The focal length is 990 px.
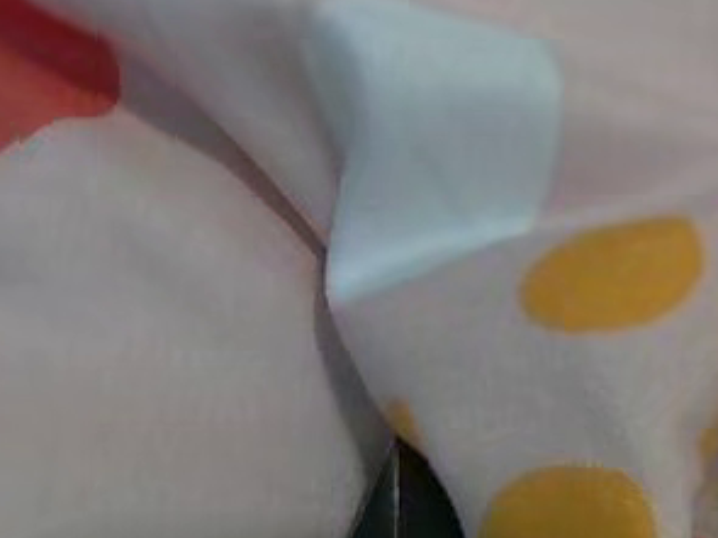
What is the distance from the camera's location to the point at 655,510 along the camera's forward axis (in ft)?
0.221

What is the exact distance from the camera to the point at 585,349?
0.080 m

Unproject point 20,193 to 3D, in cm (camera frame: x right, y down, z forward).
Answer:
(-3.5, -0.8, 10.4)

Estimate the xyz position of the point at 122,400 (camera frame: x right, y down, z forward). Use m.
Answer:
(-0.023, 0.013, 0.096)

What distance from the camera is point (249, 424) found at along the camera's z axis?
9.6 centimetres

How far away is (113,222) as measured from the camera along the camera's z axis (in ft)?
0.341

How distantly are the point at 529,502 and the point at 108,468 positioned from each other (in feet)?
0.134

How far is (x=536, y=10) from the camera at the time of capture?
0.107 m

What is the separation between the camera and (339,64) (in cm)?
9.9

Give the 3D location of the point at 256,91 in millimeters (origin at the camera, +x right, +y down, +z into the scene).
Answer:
(-10, -19, 103)

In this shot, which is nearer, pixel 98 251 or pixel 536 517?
pixel 536 517

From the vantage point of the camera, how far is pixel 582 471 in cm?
7.2

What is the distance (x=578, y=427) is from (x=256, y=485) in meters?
0.033

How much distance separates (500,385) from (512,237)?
1.9cm

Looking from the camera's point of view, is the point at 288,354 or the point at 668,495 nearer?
the point at 668,495

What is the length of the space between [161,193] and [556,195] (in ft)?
0.138

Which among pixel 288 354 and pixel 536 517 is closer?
pixel 536 517

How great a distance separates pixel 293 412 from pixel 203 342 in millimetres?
12

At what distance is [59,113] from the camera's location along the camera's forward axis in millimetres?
110

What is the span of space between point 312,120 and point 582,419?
0.045 meters

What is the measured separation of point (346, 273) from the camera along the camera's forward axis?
0.327 feet
